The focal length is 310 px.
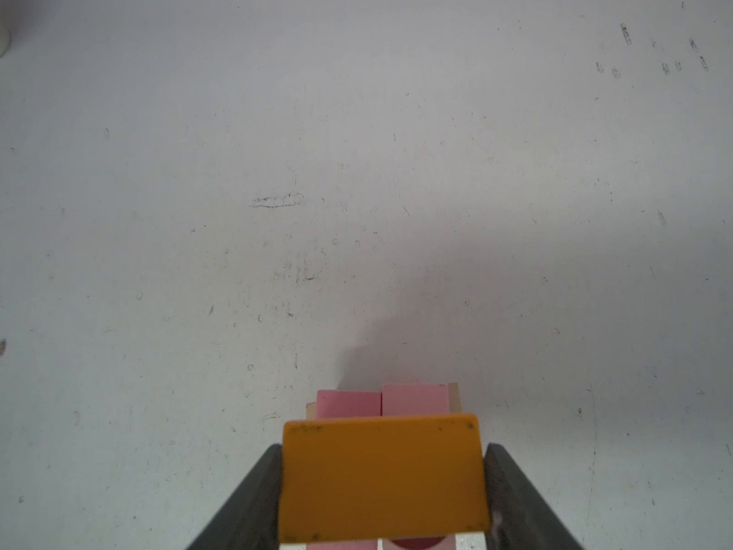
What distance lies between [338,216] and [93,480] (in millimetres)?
214

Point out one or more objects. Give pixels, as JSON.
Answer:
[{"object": "pink-topped tower", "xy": [348, 404]}]

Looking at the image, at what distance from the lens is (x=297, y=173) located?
237 millimetres

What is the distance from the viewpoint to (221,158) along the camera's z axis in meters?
0.247

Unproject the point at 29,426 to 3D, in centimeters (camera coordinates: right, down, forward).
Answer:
(-21.0, 8.9, 19.8)

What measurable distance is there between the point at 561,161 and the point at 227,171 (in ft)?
0.816

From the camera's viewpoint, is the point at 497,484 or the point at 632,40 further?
the point at 632,40

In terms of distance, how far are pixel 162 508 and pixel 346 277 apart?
16.7 centimetres

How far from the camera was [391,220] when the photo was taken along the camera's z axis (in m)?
0.219

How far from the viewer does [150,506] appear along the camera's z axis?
7.00 inches

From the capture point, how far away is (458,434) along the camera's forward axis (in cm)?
8.3

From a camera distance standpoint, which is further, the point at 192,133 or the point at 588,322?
the point at 192,133

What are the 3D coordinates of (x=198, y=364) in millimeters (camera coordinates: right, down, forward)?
(-108, 55, 200)

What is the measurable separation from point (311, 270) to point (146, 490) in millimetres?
156

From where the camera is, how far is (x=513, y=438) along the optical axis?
0.561 ft

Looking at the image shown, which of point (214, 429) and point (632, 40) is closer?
point (214, 429)

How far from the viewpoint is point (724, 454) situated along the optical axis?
15.8 centimetres

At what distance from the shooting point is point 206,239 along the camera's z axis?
227 millimetres
